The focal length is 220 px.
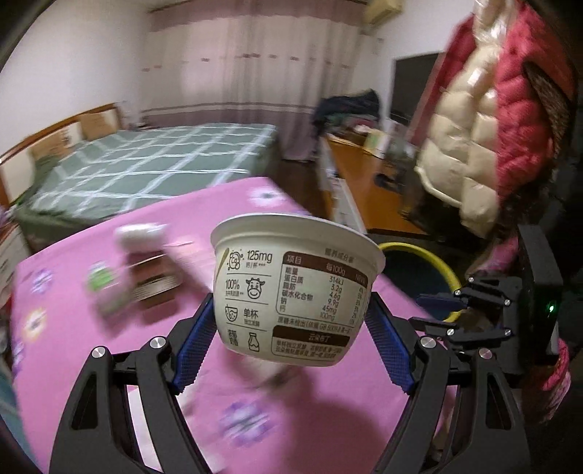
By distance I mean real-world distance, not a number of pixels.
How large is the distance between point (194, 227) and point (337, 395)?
34.6 cm

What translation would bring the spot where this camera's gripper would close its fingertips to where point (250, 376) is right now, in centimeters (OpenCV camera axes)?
(-4.0, 10.8, 7.0)

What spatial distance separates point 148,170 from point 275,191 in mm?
994

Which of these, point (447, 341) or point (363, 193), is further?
point (363, 193)

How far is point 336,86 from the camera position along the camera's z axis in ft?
7.961

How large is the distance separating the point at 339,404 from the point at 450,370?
0.577 feet

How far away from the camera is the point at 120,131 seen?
181.0 centimetres

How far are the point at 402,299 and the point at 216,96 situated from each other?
10.252 ft

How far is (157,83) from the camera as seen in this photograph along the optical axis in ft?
7.186

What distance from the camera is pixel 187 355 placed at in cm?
6.8

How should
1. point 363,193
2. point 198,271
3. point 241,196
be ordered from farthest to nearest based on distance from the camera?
point 363,193 → point 241,196 → point 198,271

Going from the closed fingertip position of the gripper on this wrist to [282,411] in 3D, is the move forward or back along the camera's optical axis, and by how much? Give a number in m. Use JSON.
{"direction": "forward", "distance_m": 0.042}

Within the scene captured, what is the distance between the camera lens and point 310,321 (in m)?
0.077

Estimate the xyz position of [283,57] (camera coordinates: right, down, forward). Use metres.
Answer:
(-0.072, -2.288, 2.131)

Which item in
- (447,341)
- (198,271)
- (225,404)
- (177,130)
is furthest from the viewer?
(177,130)

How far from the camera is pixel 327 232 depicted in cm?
8.2

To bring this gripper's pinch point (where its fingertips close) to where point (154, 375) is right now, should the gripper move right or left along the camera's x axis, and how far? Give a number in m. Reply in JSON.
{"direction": "left", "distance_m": 0.042}

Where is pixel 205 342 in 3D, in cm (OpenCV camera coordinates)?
(-3.6, 4.5, 8.6)

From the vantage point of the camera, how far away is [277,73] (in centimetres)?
226.9

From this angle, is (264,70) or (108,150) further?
(264,70)

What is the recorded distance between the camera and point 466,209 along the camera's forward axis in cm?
43.2

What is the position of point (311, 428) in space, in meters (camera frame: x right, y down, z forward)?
(0.022, 0.182, 0.159)

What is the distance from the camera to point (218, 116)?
257.5 cm

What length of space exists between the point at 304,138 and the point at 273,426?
3.000m

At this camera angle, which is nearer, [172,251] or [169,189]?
[172,251]

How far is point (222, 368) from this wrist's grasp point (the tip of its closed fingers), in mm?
144

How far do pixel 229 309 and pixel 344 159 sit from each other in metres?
1.469
